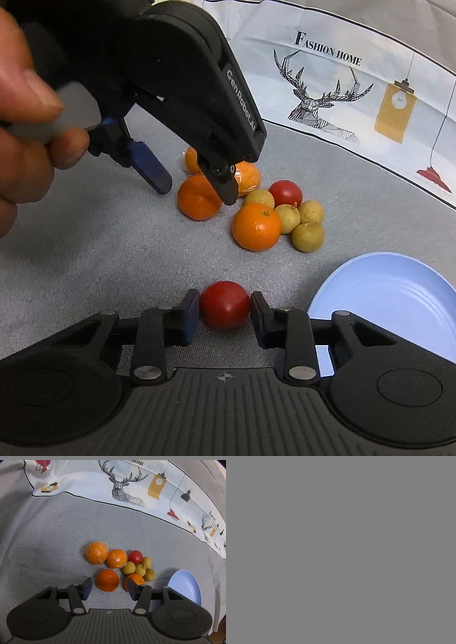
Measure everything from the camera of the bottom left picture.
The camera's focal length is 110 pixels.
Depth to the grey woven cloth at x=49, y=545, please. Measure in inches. From where the picture was taken, the grey woven cloth at x=49, y=545 is about 6.9 inches away.
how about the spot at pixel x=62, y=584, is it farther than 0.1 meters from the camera yes
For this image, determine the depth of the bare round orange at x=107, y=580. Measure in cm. The depth of the bare round orange at x=107, y=580 is 16.3 centimeters.
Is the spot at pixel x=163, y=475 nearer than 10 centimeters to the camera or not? no
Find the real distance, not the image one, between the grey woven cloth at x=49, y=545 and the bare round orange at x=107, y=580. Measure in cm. In the real scene, the grey woven cloth at x=49, y=545 and the bare round orange at x=107, y=580 are separated by 12.6 centimeters, point to point.
